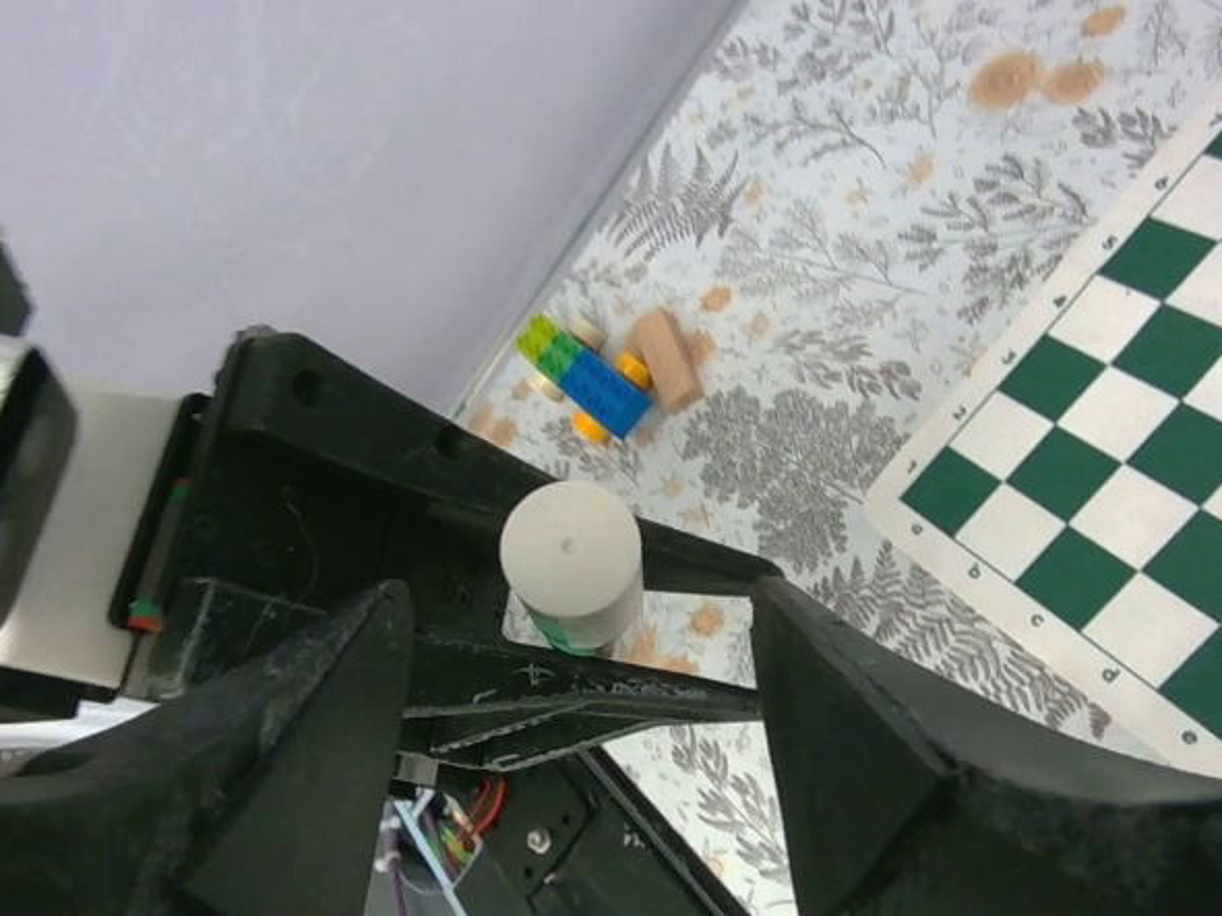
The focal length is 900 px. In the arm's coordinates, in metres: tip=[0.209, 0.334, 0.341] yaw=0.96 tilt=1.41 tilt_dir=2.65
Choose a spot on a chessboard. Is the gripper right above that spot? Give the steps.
Chessboard: pixel (1169, 491)
Going straight down, the gripper lands at: (605, 611)
Gap right in the image ≈ 0.075 m
Gap up in the image ≈ 0.130 m
Image right, in the arm's axes = (cos(yaw), sin(yaw)) = (cos(0.96), sin(0.96)) = (0.574, 0.819)
Image up, in the arm's axes = (-sin(yaw), cos(yaw)) = (-0.819, 0.574)
Move = gap right × image right + gap up × image up = 0.075 × (0.574, 0.819) + 0.130 × (-0.819, 0.574) = (-0.063, 0.136) m
New position = tip + move = (0.209, 0.334) + (-0.063, 0.136) = (0.146, 0.470) m
Distance to move = √((-0.063)² + 0.136²) = 0.150 m
Lined up (within 0.02 m)? 0.150 ≥ 0.02, so no
